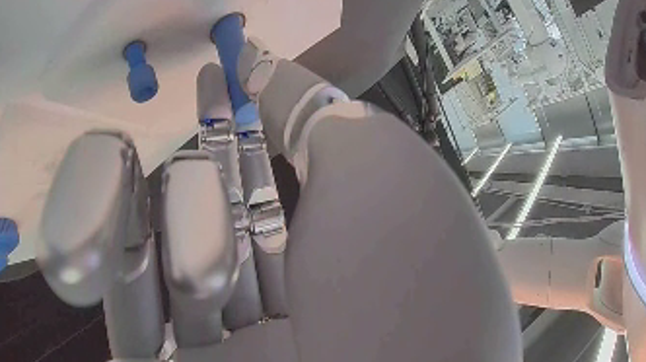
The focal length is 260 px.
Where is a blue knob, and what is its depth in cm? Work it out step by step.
Position in the image: (143, 84)
Endpoints: (134, 41), (146, 100)
Span in pixels = sqrt((146 - 134)^2 + (100 - 41)^2) = 60 px
Physical span: about 2.3 cm
Depth = focal length * physical span / span in pixels = 260 * 2.3 / 60 = 10.0 cm
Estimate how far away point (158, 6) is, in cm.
9.5
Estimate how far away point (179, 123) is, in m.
0.196
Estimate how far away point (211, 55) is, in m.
0.149
